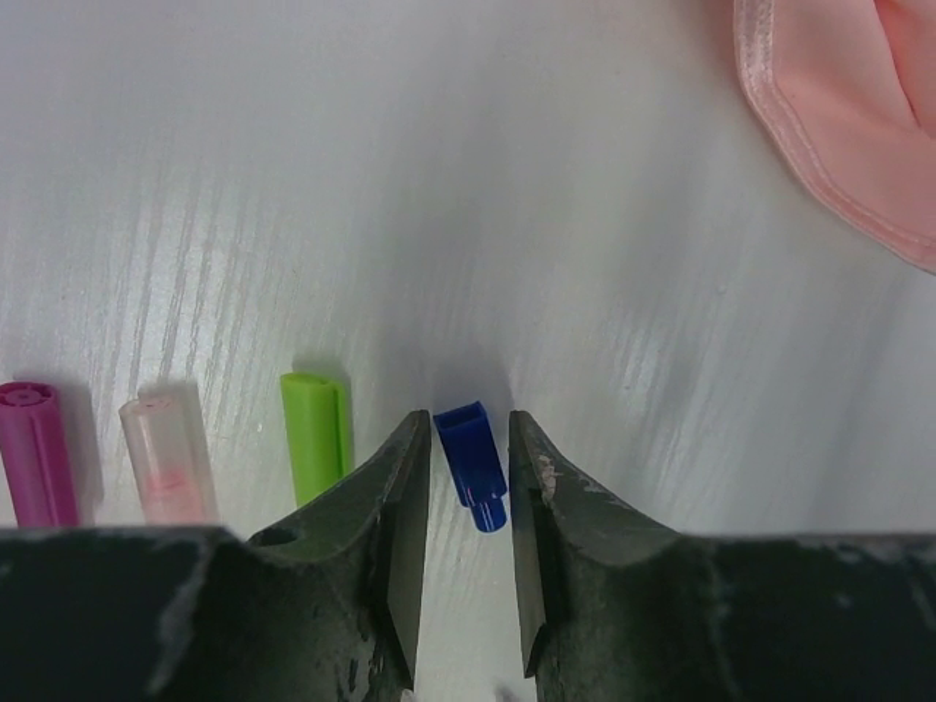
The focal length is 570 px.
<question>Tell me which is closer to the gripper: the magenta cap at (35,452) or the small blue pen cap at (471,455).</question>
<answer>The answer is the small blue pen cap.</answer>
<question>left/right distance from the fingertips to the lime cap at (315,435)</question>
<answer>About 37 mm left, I think.</answer>
